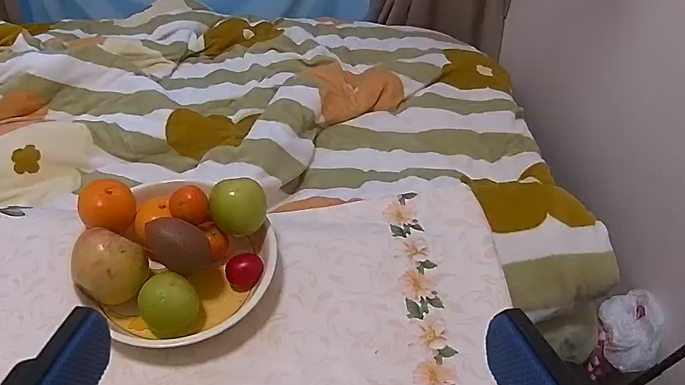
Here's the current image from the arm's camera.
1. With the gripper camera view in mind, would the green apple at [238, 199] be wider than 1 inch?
Yep
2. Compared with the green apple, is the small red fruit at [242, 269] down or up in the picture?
Down
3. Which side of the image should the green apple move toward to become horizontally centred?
Right
